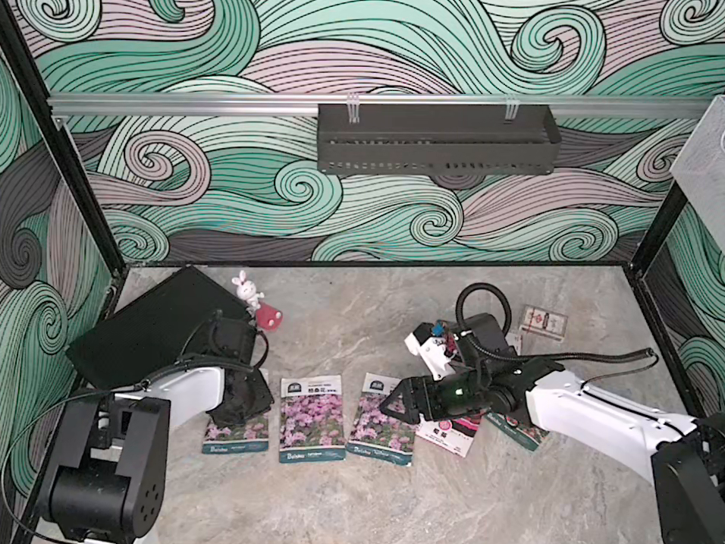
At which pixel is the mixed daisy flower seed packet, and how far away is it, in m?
(526, 436), 0.958 m
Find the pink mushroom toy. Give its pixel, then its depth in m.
(270, 318), 1.117 m
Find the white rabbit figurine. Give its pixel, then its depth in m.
(246, 290), 1.088 m
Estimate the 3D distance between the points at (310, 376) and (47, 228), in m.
0.554
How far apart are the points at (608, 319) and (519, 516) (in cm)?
48.3
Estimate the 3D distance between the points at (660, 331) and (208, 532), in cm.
98.7
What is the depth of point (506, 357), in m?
0.722
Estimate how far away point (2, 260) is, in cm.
87.9
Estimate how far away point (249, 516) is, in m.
0.877
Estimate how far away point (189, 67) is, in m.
0.941
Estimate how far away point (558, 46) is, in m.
0.912
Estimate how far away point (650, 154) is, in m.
1.067
